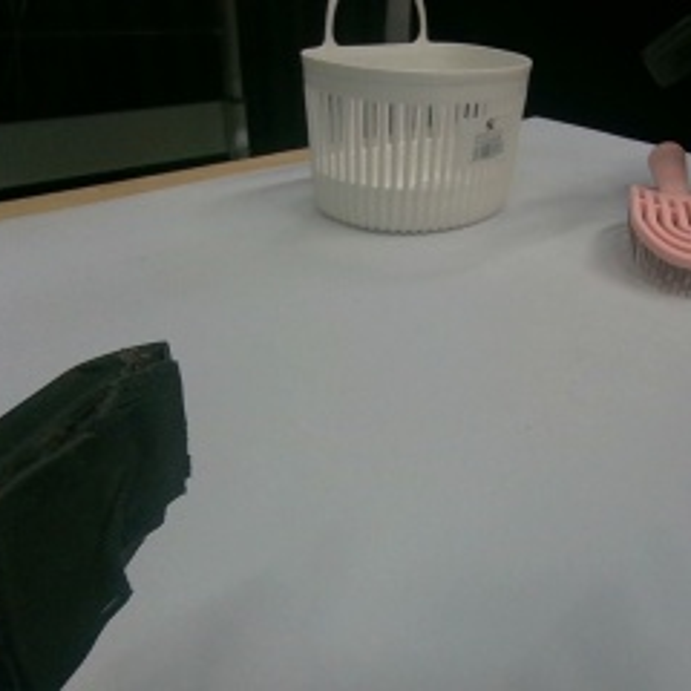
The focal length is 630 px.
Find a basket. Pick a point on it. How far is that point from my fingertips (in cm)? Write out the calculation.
Where the fingertips would meet: at (482, 387), depth ≈ 11.4 cm
Basket: at (416, 136), depth ≈ 37.5 cm
Ahead = object depth − fingertip depth = 37.5 − 11.4 = 26.1 cm
Right of the fingertips ≈ -1.7 cm
Down from the fingertips ≈ -13.3 cm
Total distance = √(ahead² + right² + down²) = √(26.1² + (-1.7)² + (-13.3)²) = 29.3 cm
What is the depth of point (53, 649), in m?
0.06
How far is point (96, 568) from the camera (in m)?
0.07
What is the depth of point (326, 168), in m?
0.41
